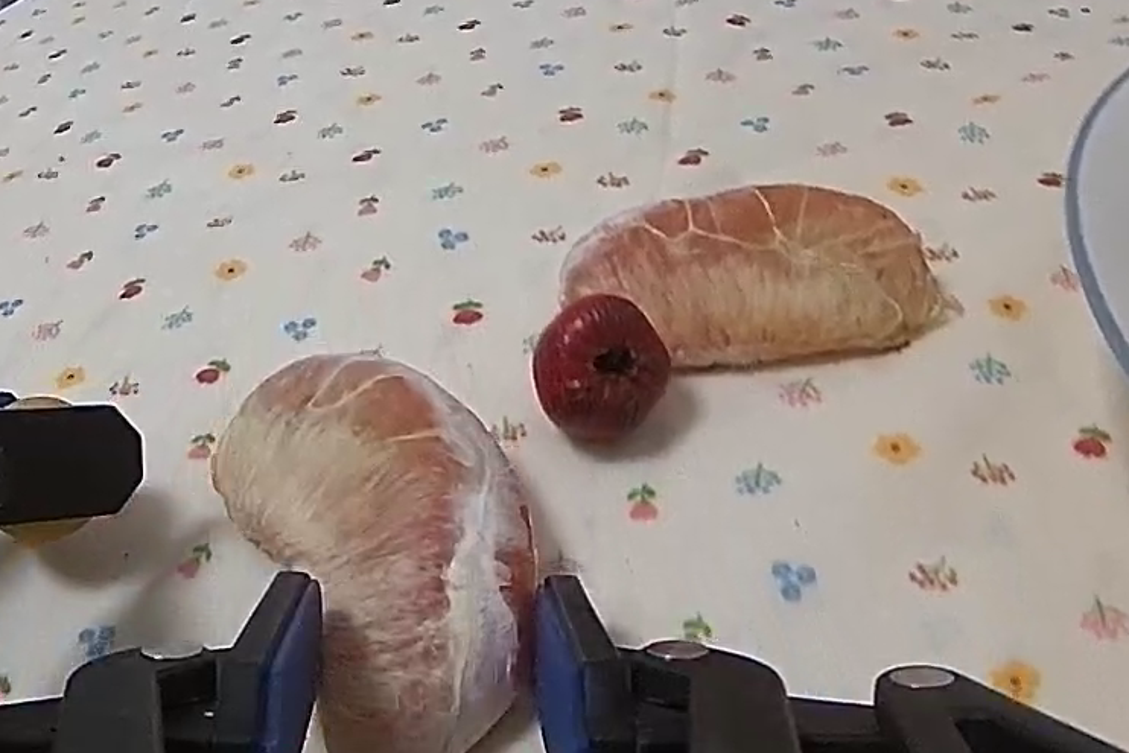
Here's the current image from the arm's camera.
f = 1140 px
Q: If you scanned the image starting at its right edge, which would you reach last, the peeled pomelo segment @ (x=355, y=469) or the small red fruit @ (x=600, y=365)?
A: The peeled pomelo segment.
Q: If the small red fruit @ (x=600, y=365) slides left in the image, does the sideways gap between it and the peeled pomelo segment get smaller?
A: Yes.
